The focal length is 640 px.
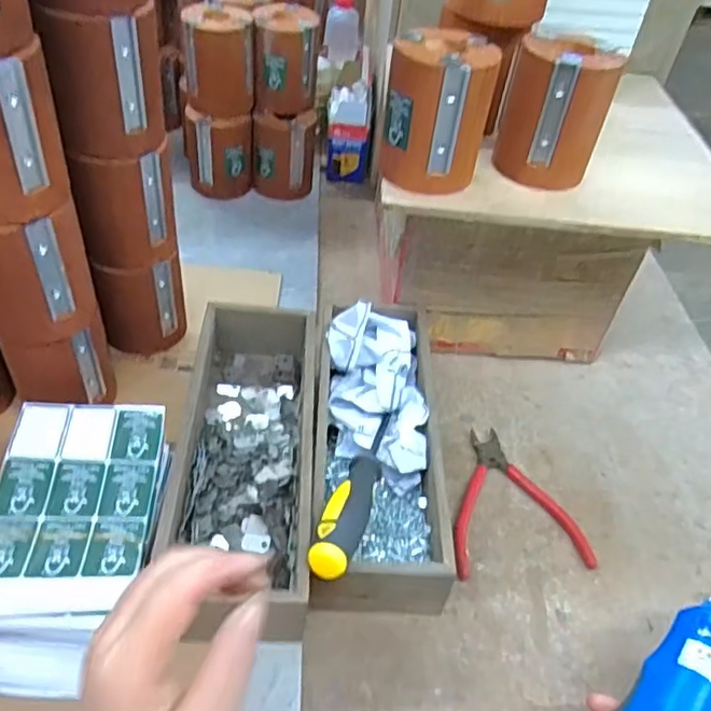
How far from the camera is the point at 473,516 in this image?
533 mm

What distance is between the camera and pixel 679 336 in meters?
0.716

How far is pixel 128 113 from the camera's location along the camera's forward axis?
47.4 centimetres

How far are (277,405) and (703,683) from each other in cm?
36.9

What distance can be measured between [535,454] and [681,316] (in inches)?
11.43

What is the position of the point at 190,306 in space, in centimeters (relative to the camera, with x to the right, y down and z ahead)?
(-16.8, -5.0, 65.0)

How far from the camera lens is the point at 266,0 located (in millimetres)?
782

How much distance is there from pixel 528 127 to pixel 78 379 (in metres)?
0.414

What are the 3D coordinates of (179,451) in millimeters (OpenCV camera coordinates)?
(-130, 71, 472)

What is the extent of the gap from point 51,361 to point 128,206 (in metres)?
0.139

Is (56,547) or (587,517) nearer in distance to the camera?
(56,547)

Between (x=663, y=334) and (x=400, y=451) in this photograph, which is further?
(x=663, y=334)

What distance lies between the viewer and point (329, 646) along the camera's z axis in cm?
45.0

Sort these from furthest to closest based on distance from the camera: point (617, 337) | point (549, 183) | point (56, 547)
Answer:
point (617, 337)
point (549, 183)
point (56, 547)

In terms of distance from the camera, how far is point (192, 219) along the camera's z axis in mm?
825

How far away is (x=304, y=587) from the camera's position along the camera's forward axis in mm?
402

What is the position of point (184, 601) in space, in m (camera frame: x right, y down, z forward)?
(-0.068, 0.098, 0.256)

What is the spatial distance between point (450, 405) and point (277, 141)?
0.401 m

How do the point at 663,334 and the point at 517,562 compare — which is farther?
the point at 663,334

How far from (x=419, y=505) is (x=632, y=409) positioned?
0.266 meters

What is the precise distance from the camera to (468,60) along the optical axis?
1.479ft

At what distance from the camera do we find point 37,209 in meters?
0.418

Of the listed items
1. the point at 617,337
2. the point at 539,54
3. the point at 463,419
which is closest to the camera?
the point at 539,54
